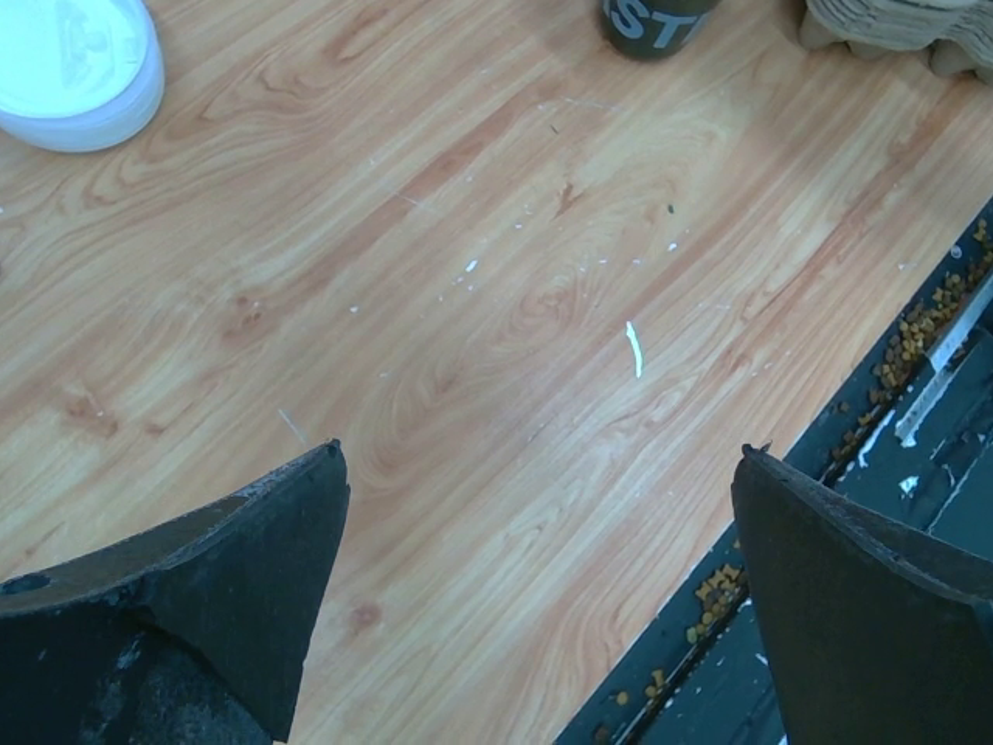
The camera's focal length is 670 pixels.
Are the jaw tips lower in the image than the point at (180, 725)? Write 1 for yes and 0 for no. 0
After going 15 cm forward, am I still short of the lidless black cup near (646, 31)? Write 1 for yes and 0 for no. 1
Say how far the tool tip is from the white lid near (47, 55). roughly 0.340 m
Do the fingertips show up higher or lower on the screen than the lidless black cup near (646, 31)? lower
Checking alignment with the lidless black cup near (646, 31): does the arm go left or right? right
